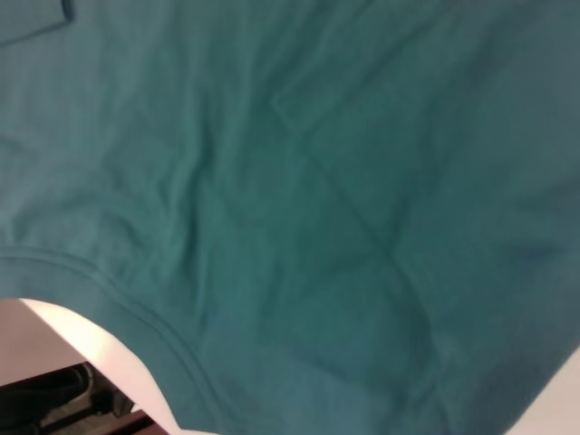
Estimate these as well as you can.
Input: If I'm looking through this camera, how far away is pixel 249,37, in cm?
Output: ~24.3cm
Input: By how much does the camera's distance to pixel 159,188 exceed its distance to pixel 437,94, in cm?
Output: ~5.1cm
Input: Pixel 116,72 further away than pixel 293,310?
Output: yes
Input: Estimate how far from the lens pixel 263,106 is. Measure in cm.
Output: ~24.0cm
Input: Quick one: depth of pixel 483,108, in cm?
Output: ~20.5cm
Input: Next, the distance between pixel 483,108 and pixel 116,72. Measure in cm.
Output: ~17.6cm
